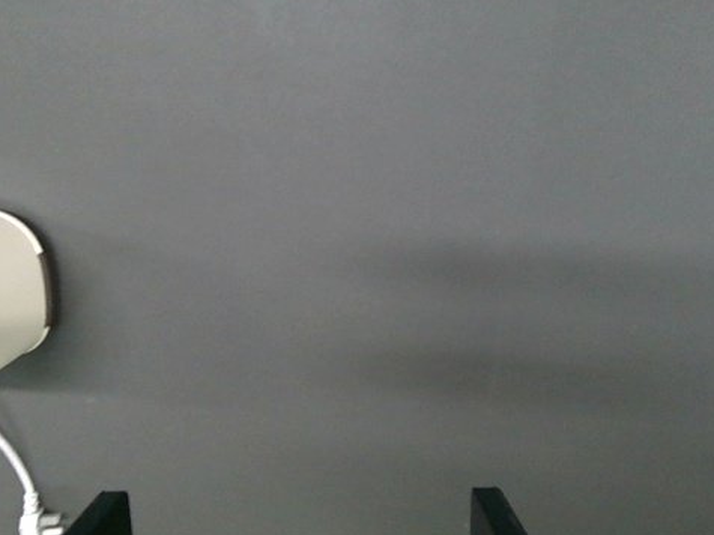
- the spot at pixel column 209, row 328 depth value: 0.516m
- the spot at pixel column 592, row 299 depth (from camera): 0.487m
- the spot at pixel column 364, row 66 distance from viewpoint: 0.449m
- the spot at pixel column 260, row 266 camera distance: 0.498m
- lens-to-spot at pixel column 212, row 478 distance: 0.560m
